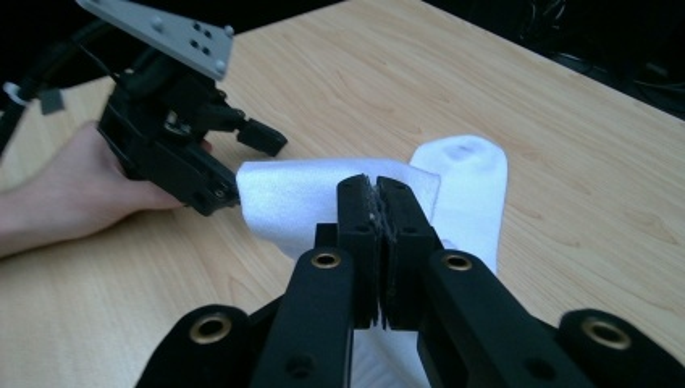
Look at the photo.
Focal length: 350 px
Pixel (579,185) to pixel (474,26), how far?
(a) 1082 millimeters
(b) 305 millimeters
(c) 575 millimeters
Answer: (b) 305 millimeters
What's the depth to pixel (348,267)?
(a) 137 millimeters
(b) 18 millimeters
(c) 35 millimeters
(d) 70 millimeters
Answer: (d) 70 millimeters
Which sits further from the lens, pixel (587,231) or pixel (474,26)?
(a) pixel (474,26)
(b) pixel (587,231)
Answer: (a) pixel (474,26)
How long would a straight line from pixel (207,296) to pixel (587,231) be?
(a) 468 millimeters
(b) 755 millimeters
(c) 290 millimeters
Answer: (c) 290 millimeters
